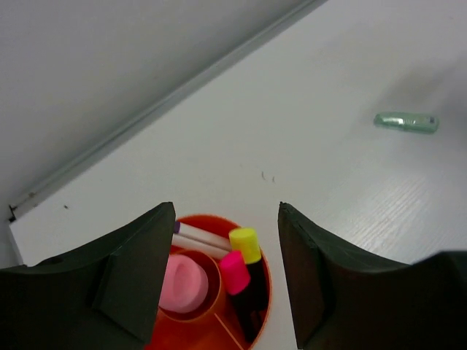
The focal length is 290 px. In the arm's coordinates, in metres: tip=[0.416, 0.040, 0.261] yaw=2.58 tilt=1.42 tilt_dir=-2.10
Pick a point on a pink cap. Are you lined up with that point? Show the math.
Pink cap: at (234, 271)
Spot straight below the gripper: (264, 272)
Error right in the image ≈ -0.023 m
Error up in the image ≈ -0.003 m
Image right, in the arm's axes = (cos(yaw), sin(yaw)) = (cos(2.58), sin(2.58)) = (-0.846, 0.533)
Image up, in the arm's axes = (-sin(yaw), cos(yaw)) = (-0.533, -0.846)
Move = error right × image right + error up × image up = -0.023 × (-0.846, 0.533) + (-0.003) × (-0.533, -0.846) = (0.021, -0.010) m
New position = tip + move = (0.416, 0.040) + (0.021, -0.010) = (0.437, 0.030) m
Length of the move = √(0.021² + (-0.010)²) = 0.023 m
Lined up (within 0.02 m)? 0.023 ≥ 0.02, so no
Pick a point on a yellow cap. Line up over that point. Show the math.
Yellow cap: at (244, 238)
Spot straight below the gripper: (264, 272)
Error right in the image ≈ -0.013 m
Error up in the image ≈ 0.025 m
Image right, in the arm's axes = (cos(yaw), sin(yaw)) = (cos(2.58), sin(2.58)) = (-0.846, 0.533)
Image up, in the arm's axes = (-sin(yaw), cos(yaw)) = (-0.533, -0.846)
Move = error right × image right + error up × image up = -0.013 × (-0.846, 0.533) + 0.025 × (-0.533, -0.846) = (-0.002, -0.028) m
New position = tip + move = (0.416, 0.040) + (-0.002, -0.028) = (0.414, 0.012) m
Length of the move = √((-0.002)² + (-0.028)²) = 0.028 m
Already lined up (within 0.02 m)? 0.028 ≥ 0.02, so no
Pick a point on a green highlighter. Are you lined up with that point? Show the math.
Green highlighter: at (411, 122)
Spot straight below the gripper: (264, 272)
Error right in the image ≈ 0.222 m
Error up in the image ≈ 0.224 m
Image right, in the arm's axes = (cos(yaw), sin(yaw)) = (cos(2.58), sin(2.58)) = (-0.846, 0.533)
Image up, in the arm's axes = (-sin(yaw), cos(yaw)) = (-0.533, -0.846)
Move = error right × image right + error up × image up = 0.222 × (-0.846, 0.533) + 0.224 × (-0.533, -0.846) = (-0.307, -0.071) m
New position = tip + move = (0.416, 0.040) + (-0.307, -0.071) = (0.109, -0.031) m
Length of the move = √((-0.307)² + (-0.071)²) = 0.315 m
Lined up (within 0.02 m)? 0.315 ≥ 0.02, so no
